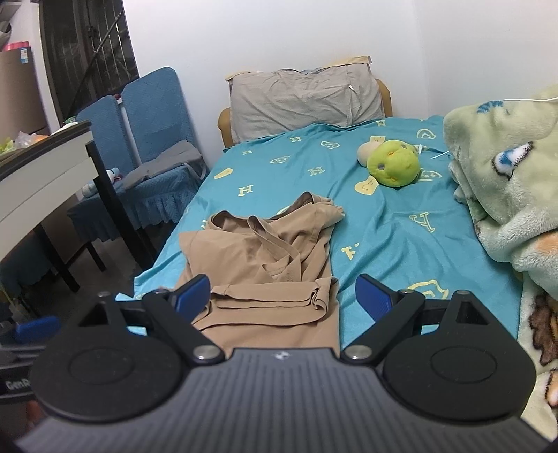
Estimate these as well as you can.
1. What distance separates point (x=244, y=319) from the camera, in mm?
303 millimeters
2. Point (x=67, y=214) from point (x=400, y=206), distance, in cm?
147.9 centimeters
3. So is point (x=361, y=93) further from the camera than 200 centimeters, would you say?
no
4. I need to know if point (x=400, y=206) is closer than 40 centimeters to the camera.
no
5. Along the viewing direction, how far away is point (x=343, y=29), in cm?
102.9 centimeters
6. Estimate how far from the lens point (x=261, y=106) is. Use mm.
1052 millimeters
